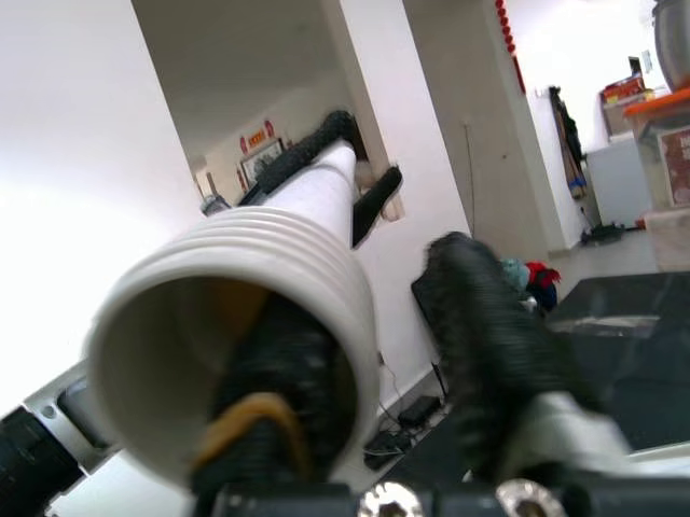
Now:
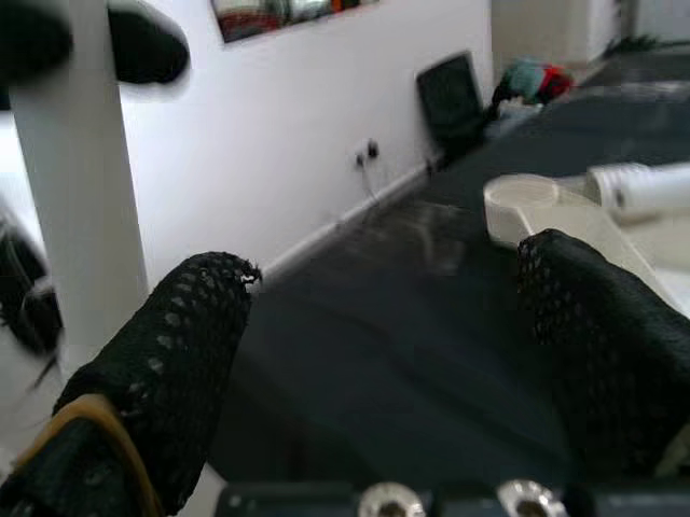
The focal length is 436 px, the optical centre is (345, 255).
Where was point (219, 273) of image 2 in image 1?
on the gripper
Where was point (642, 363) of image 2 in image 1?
on the gripper
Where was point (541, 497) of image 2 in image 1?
on the gripper
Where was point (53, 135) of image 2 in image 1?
out of view
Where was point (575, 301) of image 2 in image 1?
on the gripper
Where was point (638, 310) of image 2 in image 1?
on the gripper
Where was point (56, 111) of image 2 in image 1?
out of view
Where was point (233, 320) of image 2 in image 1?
on the gripper
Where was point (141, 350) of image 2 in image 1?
on the gripper
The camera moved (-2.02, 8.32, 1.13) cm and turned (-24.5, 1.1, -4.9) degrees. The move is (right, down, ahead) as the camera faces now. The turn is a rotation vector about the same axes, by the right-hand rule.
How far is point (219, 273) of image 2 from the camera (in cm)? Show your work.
Match in image 1: it moves with the camera, so can't triangulate
Depth ≈ 8.8 cm
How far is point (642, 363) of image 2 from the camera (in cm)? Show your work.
Match in image 1: it moves with the camera, so can't triangulate
Depth ≈ 6.2 cm
